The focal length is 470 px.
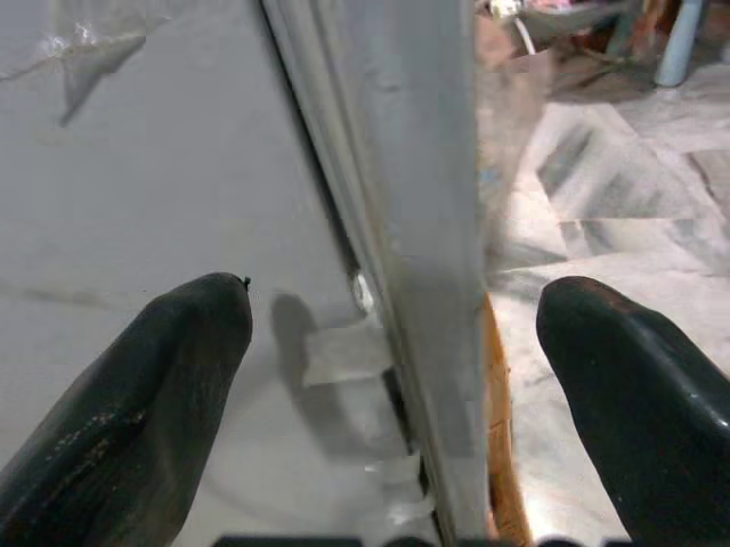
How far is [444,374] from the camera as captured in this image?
0.173m

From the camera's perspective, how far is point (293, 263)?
0.153 m

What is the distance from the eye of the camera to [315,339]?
0.582ft

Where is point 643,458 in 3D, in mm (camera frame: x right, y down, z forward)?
(42, 29, 71)

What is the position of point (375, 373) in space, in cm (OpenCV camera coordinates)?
(0.3, 4.0, 18.5)

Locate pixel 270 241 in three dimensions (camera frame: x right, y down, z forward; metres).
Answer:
(-0.031, -0.010, 0.146)

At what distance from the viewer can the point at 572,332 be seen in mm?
91

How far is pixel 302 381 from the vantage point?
18.8 centimetres

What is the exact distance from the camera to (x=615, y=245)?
988 millimetres

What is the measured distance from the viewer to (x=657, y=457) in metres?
0.068

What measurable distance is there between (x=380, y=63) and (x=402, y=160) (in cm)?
2.4

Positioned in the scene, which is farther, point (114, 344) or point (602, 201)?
point (602, 201)

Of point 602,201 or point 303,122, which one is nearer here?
point 303,122

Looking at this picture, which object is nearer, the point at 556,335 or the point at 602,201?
the point at 556,335

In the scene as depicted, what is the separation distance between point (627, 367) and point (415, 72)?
7.6 cm

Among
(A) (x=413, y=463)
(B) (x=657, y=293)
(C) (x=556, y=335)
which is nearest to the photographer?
(C) (x=556, y=335)

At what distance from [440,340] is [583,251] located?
36.94 inches

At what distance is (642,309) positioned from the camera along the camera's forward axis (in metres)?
0.076

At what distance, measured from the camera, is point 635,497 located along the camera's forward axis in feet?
0.243

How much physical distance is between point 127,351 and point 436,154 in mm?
85

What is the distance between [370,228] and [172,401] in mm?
76

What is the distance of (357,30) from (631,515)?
0.347 feet

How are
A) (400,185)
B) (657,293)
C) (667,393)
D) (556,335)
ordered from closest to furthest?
(667,393), (556,335), (400,185), (657,293)
